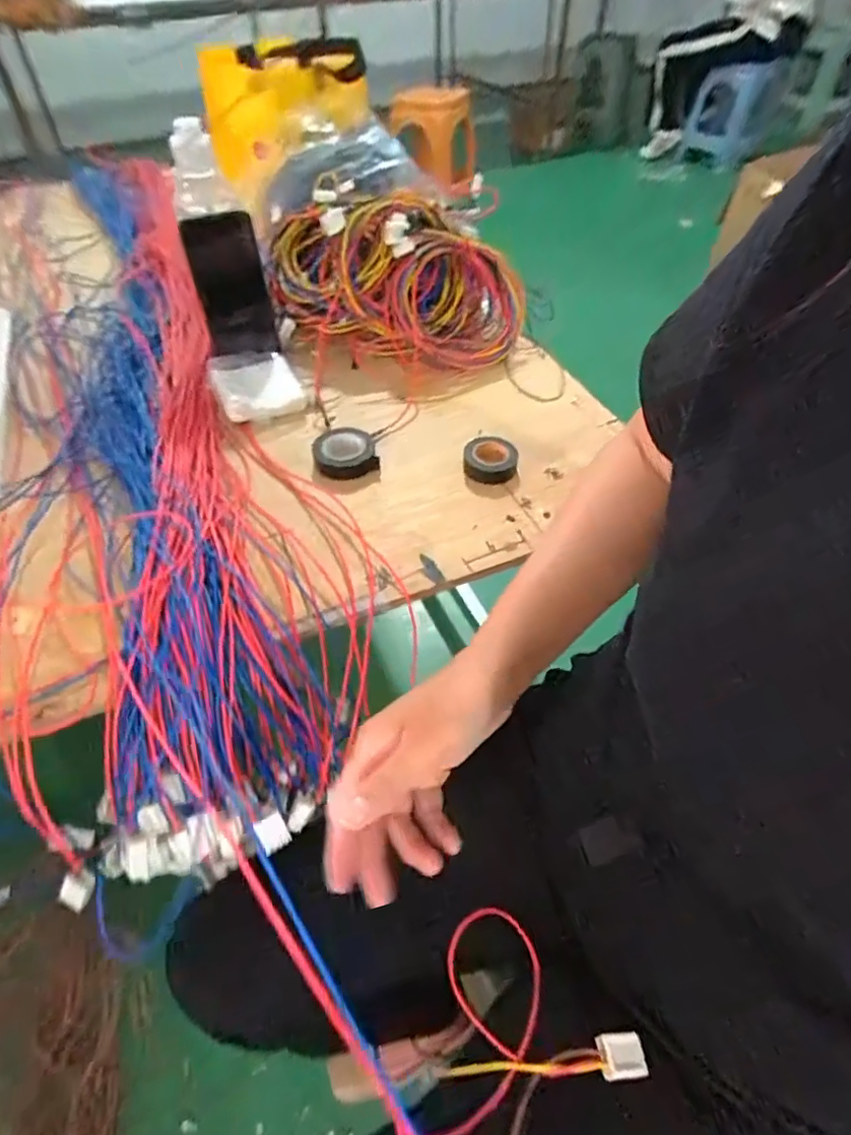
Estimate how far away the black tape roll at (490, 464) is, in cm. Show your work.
Opposite edges: (462, 460), (518, 460)
True size ~ 5.6 cm
Size in the image = 518 - 462 = 56 px
Focal length ~ 590 px
Depth = focal length * true size / size in the image = 590 * 5.6 / 56 = 59.0 cm
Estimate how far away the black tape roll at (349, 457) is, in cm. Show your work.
Opposite edges: (312, 457), (379, 457)
True size ~ 6.8 cm
Size in the image = 379 - 312 = 67 px
Depth = focal length * true size / size in the image = 590 * 6.8 / 67 = 59.9 cm
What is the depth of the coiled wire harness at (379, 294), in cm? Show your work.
Opposite edges: (269, 241), (525, 310)
True size ~ 32.6 cm
Size in the image = sqrt((525 - 269)**2 + (310 - 241)**2) = 265 px
Depth = focal length * true size / size in the image = 590 * 32.6 / 265 = 72.6 cm
